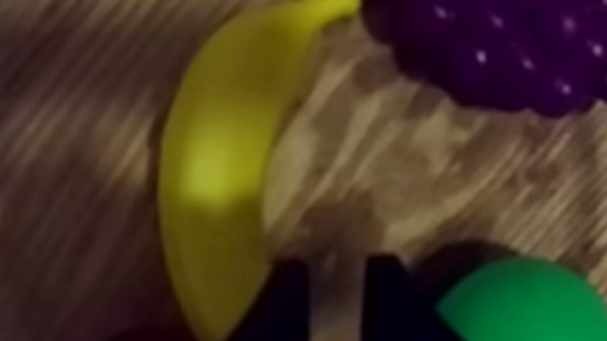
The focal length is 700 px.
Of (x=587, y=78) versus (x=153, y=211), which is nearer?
(x=587, y=78)

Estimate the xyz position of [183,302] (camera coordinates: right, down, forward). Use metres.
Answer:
(-0.040, 0.043, 0.227)

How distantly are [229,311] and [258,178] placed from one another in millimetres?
44

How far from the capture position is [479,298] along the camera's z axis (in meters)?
0.23

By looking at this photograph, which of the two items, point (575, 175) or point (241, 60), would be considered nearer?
point (241, 60)

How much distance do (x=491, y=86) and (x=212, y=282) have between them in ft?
0.36

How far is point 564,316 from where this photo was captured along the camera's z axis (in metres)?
0.22

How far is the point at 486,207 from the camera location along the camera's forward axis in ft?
0.86

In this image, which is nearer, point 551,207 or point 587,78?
point 587,78

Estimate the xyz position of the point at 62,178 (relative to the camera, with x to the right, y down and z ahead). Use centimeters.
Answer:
(-8.6, 0.3, 24.0)

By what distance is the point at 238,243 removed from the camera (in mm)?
224

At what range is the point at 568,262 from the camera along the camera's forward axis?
266 mm

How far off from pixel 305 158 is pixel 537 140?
0.298 feet

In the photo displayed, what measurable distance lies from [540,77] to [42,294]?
7.44 inches

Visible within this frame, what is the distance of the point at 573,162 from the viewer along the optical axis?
0.26 metres

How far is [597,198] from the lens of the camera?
26.4 cm

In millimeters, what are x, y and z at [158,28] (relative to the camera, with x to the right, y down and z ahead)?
(-52, -50, 242)

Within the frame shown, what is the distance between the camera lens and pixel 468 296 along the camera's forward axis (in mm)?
228

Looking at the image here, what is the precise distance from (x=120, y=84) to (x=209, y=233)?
6.5 cm

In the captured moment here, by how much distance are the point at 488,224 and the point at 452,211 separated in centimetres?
1.6

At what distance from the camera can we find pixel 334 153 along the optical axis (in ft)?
0.84
